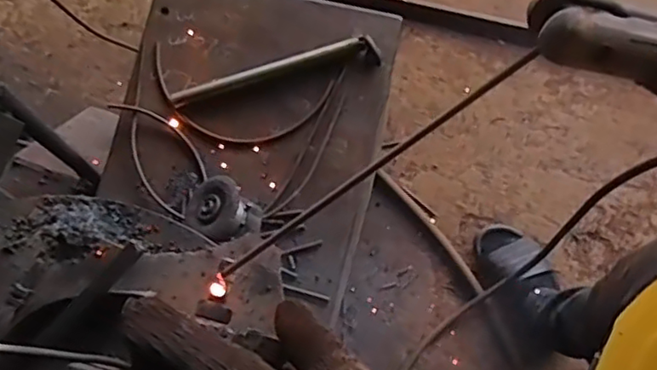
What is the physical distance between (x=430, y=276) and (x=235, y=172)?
0.603 m

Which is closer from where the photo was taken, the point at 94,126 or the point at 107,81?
the point at 94,126

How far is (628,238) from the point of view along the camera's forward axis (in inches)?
47.83

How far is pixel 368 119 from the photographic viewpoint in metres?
0.750

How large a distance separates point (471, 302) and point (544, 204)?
0.247 m

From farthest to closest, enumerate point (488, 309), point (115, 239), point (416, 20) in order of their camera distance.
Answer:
point (416, 20)
point (488, 309)
point (115, 239)

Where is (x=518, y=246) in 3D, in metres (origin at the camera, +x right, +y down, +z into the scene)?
(0.373, 0.121, 1.198)

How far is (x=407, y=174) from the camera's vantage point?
1267 mm

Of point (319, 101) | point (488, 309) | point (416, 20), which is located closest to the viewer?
point (319, 101)

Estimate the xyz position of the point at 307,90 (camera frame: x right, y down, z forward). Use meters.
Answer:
(-0.026, -0.117, 0.761)

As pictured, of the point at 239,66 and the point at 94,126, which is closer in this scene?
the point at 239,66

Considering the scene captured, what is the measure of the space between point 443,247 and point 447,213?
70 mm

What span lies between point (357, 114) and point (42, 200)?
397mm

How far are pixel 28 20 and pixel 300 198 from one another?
3.203 feet

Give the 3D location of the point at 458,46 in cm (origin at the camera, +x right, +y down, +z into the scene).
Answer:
(27.8, -29.6, 130.9)

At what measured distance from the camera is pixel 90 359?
0.385 m

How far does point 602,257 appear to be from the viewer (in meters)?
1.204

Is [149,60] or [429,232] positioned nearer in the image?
[149,60]

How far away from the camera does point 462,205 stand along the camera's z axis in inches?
49.19

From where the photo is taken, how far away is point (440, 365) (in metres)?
1.184

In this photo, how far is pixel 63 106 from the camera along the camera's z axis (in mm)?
1360

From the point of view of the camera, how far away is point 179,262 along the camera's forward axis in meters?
0.415

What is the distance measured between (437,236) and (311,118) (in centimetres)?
56.8
